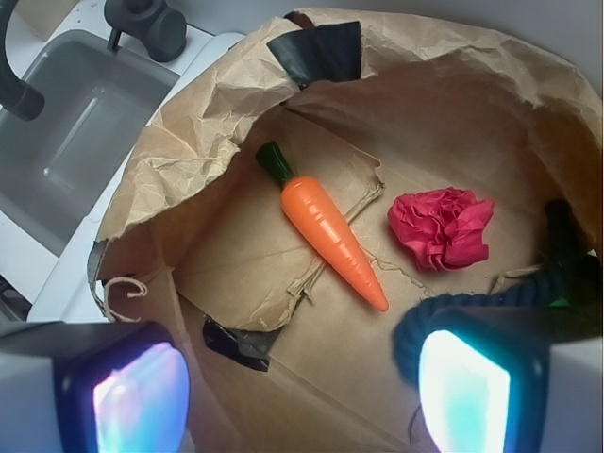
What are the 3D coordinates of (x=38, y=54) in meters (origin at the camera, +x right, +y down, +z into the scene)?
(-0.259, -0.184, 0.293)

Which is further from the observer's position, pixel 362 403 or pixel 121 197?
pixel 362 403

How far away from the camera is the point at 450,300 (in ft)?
0.613

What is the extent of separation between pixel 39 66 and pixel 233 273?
0.305 m

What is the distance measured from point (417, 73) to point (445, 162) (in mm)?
89

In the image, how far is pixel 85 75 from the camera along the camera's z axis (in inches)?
12.68

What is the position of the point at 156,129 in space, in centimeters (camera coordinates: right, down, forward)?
(-5.8, -4.5, 13.5)

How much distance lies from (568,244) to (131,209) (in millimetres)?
227

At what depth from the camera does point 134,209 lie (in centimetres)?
10.2

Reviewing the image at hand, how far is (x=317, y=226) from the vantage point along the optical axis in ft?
0.620

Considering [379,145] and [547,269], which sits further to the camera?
[379,145]

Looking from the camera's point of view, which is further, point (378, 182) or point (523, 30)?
point (378, 182)

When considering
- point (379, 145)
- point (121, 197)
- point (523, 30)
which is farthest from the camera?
point (379, 145)

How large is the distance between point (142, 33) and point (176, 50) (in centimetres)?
3.2

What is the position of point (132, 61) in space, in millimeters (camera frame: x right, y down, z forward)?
(-143, -157, 276)

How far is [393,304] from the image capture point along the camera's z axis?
20.1 centimetres

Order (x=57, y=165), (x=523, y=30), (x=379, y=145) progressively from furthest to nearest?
(x=57, y=165)
(x=379, y=145)
(x=523, y=30)

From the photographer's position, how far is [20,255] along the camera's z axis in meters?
0.257

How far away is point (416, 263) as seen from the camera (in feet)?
0.668

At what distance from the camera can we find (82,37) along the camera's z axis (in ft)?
0.960

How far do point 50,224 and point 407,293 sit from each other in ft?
1.011

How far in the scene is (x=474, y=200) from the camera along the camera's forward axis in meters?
0.175

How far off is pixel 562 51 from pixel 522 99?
0.096 feet
